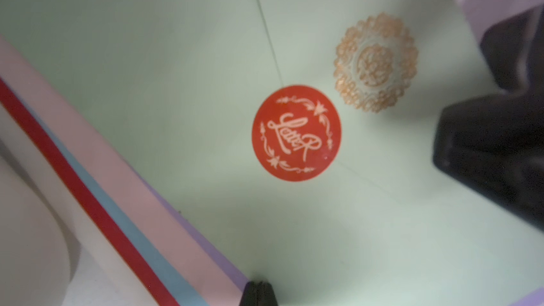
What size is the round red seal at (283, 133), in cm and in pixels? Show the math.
Real size ≈ 3.3 cm
Edge pixels: (252, 133), (341, 133)
Size in pixels = 341 - 252 = 89 px
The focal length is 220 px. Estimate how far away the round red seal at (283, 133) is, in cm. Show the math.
Distance from the camera = focal length * real size / size in pixels = 220 * 3.3 / 89 = 8.2 cm
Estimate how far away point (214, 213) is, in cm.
8.9
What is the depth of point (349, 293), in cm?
9.6
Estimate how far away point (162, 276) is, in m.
0.10
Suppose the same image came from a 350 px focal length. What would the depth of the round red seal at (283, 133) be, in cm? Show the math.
Distance from the camera = focal length * real size / size in pixels = 350 * 3.3 / 89 = 13.0 cm
